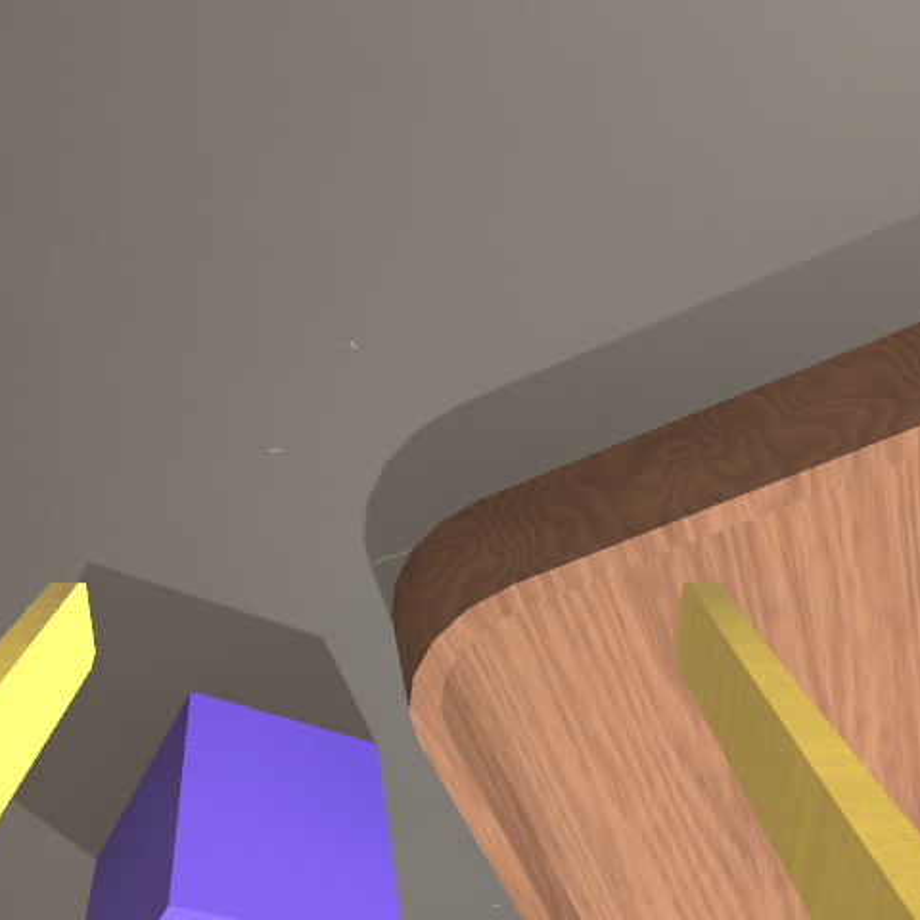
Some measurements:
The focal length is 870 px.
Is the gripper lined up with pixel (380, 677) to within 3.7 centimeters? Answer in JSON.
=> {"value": false}
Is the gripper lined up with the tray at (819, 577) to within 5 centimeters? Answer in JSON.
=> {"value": false}
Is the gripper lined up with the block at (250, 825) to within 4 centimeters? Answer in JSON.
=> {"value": false}
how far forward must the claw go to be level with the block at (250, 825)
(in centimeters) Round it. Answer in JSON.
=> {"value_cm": 6}
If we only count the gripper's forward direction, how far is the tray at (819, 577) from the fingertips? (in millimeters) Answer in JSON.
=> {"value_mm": 108}
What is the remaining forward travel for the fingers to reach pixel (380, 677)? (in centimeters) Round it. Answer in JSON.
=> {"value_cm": 10}
